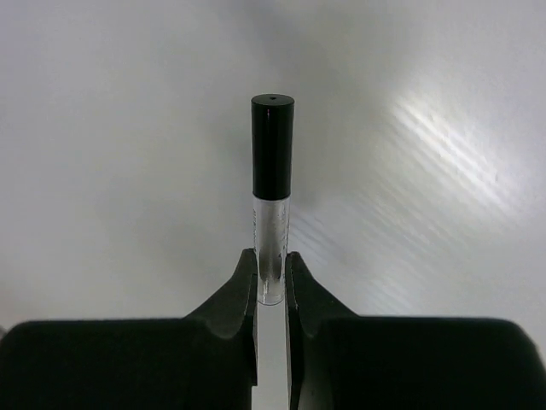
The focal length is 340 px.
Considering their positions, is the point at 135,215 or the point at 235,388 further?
the point at 135,215

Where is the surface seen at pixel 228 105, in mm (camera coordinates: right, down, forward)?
(-28, -56, 181)

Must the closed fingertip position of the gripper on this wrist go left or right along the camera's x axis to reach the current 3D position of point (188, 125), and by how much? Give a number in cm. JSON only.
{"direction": "left", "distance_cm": 4.9}

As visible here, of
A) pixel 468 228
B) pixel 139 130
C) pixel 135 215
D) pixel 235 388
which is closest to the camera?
pixel 235 388

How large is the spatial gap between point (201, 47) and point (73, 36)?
79 mm

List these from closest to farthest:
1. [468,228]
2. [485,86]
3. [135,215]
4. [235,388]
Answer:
[235,388], [485,86], [468,228], [135,215]

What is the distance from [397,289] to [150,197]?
6.37 inches

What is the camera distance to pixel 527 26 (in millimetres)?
141

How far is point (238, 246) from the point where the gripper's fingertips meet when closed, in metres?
0.066

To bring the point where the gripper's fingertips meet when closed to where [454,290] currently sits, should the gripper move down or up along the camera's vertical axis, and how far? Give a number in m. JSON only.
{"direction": "down", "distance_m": 0.025}

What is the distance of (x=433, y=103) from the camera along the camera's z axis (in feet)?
0.520

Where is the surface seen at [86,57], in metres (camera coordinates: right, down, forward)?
(-0.111, -0.087, 0.191)

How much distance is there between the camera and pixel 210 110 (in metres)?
0.185

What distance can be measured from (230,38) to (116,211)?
133mm

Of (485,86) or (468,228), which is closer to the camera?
(485,86)

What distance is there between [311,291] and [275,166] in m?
0.042

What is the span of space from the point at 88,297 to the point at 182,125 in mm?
164

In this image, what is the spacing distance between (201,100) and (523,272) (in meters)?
0.196

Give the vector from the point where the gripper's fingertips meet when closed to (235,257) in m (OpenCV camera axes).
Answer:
(-0.025, 0.009, 0.065)

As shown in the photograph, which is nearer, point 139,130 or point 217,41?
point 217,41

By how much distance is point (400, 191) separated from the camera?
0.176 m

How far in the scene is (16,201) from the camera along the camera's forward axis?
24.1 centimetres

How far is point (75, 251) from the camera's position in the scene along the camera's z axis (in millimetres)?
245

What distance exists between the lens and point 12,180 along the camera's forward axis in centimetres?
23.5

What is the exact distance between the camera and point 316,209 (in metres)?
0.190

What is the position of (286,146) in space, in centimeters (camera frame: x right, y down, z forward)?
(0.2, -2.0, 11.0)

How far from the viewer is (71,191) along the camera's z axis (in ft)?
0.743
